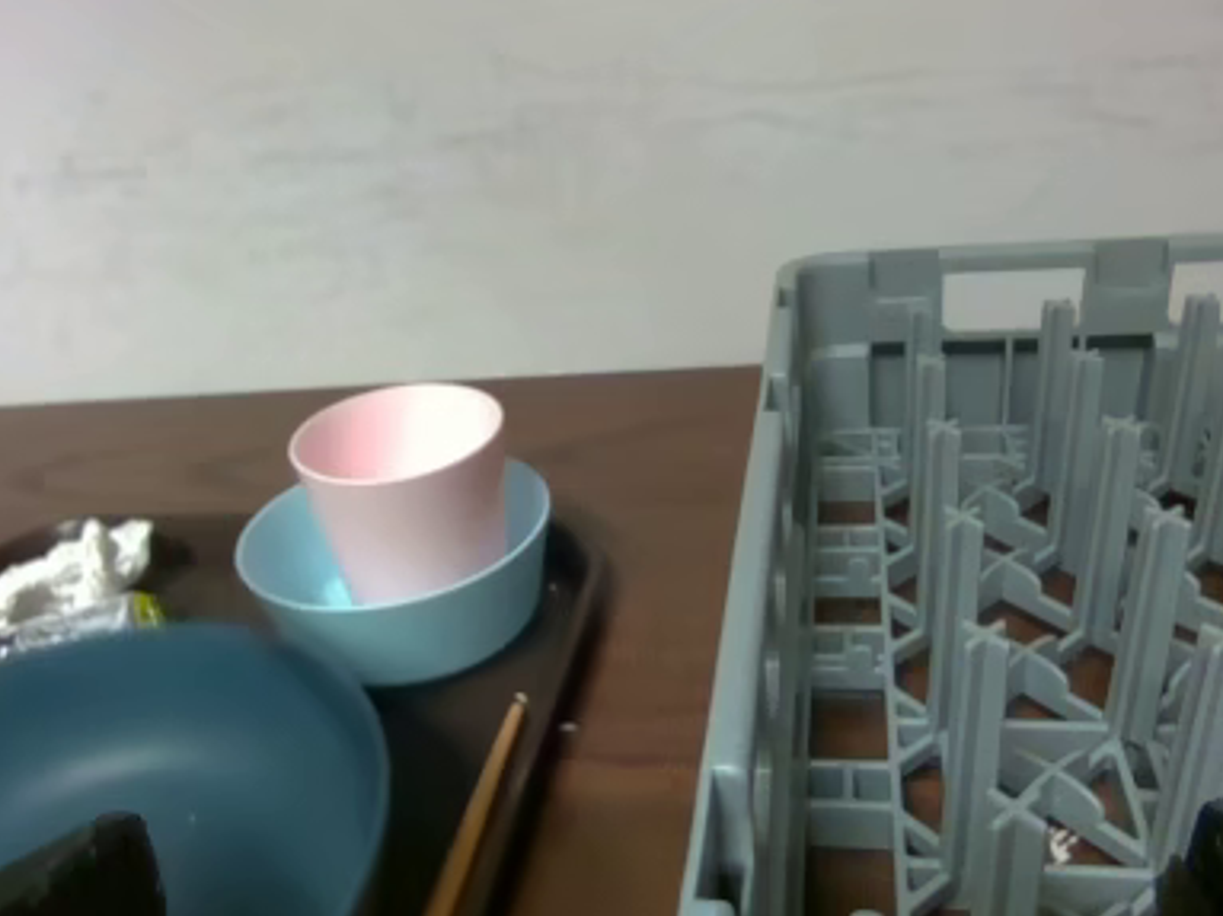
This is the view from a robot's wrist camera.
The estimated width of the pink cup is 67 mm.
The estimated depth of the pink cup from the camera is 355 mm.
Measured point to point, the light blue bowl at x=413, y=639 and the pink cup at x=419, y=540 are 35 mm apart.
